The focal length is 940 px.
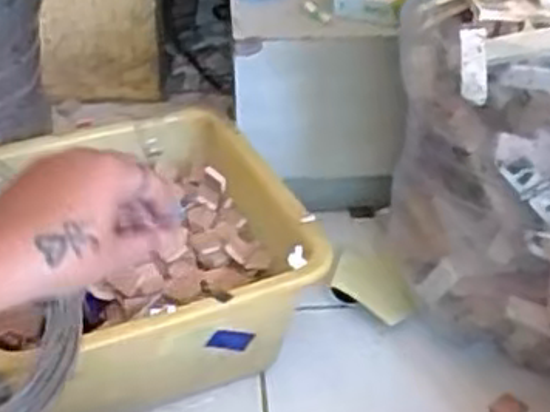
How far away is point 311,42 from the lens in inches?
32.65

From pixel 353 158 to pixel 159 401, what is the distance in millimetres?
293

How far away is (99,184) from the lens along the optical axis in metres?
0.488

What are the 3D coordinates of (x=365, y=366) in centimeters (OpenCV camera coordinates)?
(7.3, 13.0, 78.2)

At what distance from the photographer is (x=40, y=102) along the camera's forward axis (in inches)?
34.05

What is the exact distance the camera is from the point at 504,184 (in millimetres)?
680

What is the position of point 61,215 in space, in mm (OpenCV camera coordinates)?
(-108, 4, 475)

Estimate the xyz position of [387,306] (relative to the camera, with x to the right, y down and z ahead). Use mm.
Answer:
(97, 86, 829)

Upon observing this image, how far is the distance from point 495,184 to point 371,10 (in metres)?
0.249

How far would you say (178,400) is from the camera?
745 millimetres

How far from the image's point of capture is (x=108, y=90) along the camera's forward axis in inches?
44.24

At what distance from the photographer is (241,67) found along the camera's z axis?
2.752ft

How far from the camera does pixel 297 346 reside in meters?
0.804

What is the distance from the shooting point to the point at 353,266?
866mm

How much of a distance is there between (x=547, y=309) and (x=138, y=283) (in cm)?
30.8

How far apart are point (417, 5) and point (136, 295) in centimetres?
31.3

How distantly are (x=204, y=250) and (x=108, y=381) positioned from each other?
132 mm
